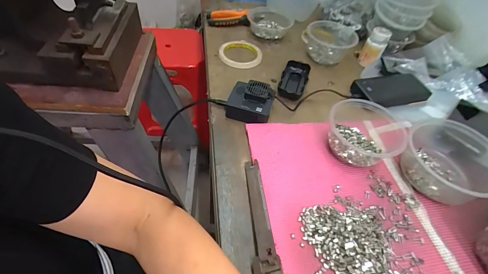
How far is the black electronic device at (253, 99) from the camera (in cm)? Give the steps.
Endpoints: (226, 101), (273, 101)
True size ≈ 8.6 cm
Size in the image = 273 - 226 = 47 px
Focal length ≈ 260 px
Depth = focal length · true size / size in the image = 260 · 8.6 / 47 = 47.6 cm
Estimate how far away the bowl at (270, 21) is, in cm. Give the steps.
Endpoints: (247, 10), (288, 30)
True size ≈ 11.9 cm
Size in the image = √((288 - 247)² + (30 - 10)²) = 46 px
Depth = focal length · true size / size in the image = 260 · 11.9 / 46 = 67.3 cm
